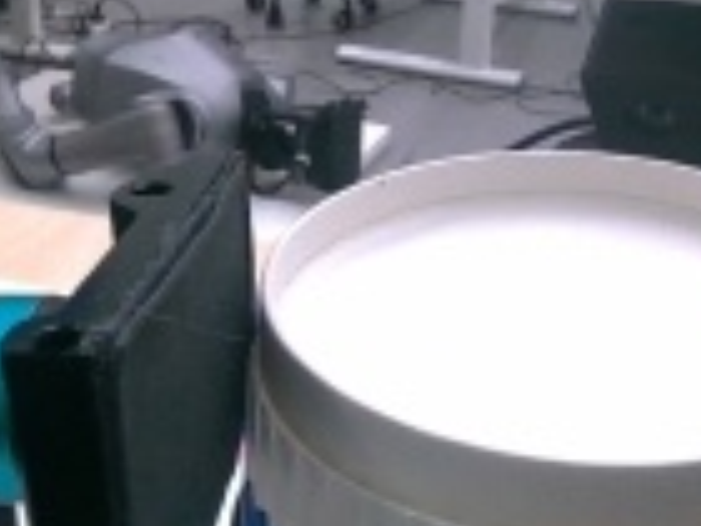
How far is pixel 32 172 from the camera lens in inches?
82.53

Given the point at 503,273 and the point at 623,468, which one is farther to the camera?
the point at 503,273

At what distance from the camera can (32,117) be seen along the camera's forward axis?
223.6cm

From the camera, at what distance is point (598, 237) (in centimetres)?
9.5

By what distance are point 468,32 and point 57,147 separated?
48.81 inches

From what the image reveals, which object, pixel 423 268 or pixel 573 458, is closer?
pixel 573 458

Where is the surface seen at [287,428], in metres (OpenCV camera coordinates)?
(-0.005, 0.013, 0.089)

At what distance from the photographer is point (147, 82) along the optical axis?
83.20 inches

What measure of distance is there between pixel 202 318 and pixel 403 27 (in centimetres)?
325.3

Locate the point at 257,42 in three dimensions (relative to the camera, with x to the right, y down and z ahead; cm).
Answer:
(-24.9, -61.5, 305.5)

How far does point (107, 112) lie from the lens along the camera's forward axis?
2152 mm

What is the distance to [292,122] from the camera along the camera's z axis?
2101 mm

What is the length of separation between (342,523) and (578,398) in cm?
2.0

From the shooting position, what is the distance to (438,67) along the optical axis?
2908 mm

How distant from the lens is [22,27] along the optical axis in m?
2.844

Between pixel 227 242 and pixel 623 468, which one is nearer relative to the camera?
pixel 623 468

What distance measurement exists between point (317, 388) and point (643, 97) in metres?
0.102

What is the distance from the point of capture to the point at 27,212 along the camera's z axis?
0.667m

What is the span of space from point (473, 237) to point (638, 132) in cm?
8.6

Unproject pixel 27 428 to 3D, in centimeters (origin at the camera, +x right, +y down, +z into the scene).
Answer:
(-2.1, 1.1, 7.5)
